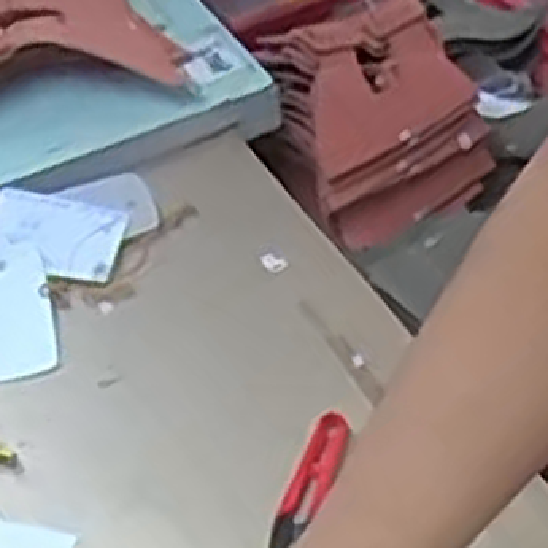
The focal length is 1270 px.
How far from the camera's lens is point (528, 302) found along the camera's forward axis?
1.454 ft

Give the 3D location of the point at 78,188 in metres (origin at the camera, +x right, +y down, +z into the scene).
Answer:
(-0.132, -0.058, 0.860)

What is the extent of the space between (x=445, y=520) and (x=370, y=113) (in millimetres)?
603

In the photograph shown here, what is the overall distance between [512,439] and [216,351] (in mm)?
332

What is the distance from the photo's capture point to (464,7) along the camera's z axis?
1.283 metres

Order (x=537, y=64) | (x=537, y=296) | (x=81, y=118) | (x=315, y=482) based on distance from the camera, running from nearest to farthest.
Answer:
(x=537, y=296) < (x=315, y=482) < (x=81, y=118) < (x=537, y=64)

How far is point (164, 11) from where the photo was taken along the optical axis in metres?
0.980

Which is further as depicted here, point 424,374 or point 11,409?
point 11,409

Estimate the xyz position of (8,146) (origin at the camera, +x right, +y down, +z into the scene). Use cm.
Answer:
(-18.1, -8.7, 87.3)

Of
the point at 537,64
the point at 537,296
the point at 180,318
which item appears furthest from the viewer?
the point at 537,64

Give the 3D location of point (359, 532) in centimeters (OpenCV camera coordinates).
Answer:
(3.1, 9.4, 45.8)

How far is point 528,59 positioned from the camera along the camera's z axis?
1.248 m

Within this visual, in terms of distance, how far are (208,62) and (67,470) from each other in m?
0.352

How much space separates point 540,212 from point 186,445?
0.330 meters

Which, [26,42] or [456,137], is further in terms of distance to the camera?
[456,137]

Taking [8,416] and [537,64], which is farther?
[537,64]

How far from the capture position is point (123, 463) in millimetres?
710

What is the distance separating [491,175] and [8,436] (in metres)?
0.494

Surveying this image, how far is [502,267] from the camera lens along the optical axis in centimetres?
44.7

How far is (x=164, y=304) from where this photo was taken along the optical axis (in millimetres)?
792

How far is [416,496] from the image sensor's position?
1.494 feet

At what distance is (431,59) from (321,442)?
0.449m

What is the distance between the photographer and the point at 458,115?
3.347 feet
